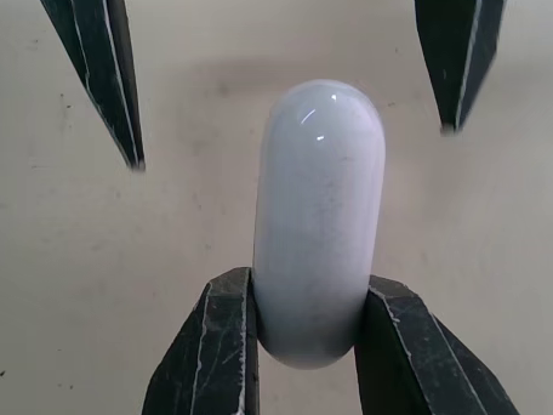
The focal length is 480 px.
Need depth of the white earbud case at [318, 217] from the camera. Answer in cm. 7.6 cm.
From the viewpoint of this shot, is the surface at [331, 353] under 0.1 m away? Yes.
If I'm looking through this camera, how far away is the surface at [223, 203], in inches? 6.1 in.
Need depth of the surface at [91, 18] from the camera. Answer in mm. 95 mm.
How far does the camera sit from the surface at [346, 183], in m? 0.075 m.
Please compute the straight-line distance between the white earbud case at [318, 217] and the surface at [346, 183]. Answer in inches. 0.3 in.
